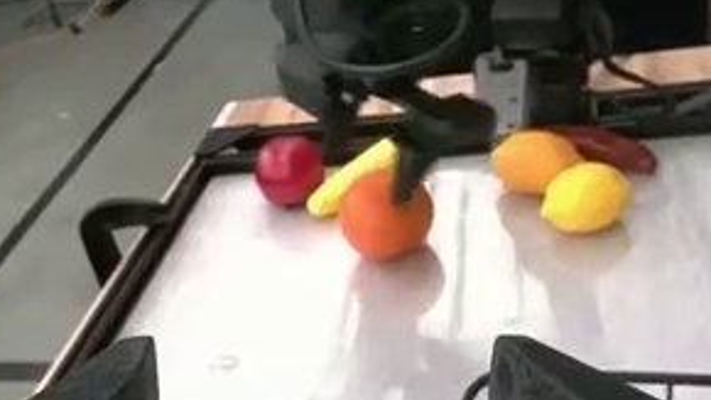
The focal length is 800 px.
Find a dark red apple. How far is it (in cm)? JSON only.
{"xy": [288, 168], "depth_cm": 75.1}
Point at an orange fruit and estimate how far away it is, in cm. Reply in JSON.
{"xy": [386, 226], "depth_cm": 63.1}
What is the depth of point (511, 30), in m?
0.686
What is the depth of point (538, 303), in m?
0.582
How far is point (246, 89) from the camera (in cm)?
333.3
